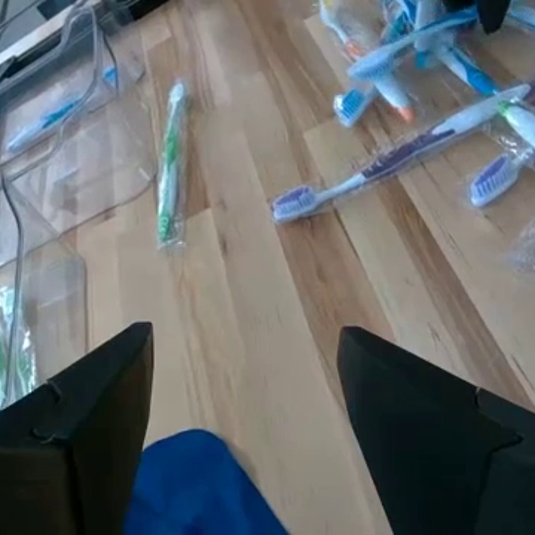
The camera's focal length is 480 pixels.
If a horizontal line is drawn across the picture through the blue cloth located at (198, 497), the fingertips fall above it.
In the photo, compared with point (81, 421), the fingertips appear higher.
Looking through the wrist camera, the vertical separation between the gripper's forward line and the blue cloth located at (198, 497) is 6.1 inches down.
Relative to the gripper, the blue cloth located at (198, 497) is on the left.
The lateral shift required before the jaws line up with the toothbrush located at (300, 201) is 2.2 inches right.
